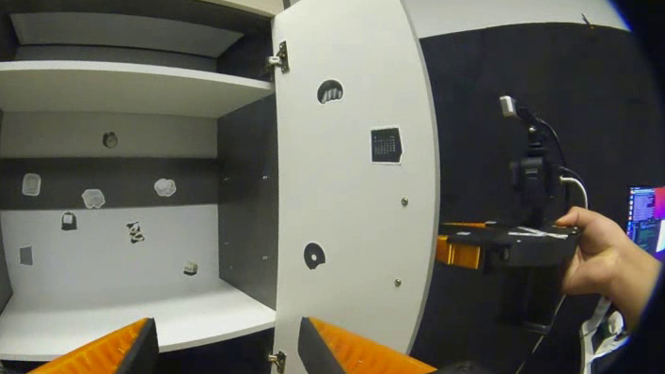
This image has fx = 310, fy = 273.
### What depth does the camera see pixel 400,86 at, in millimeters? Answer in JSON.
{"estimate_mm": 311}

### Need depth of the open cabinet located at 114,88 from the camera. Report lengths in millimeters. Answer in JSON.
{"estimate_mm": 352}

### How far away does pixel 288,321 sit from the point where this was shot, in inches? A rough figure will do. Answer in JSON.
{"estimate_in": 17}

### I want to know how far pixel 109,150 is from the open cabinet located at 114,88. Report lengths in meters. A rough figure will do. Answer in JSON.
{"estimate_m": 0.18}

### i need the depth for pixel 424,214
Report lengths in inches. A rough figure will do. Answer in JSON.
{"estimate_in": 12}

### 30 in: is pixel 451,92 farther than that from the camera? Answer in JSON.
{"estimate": true}

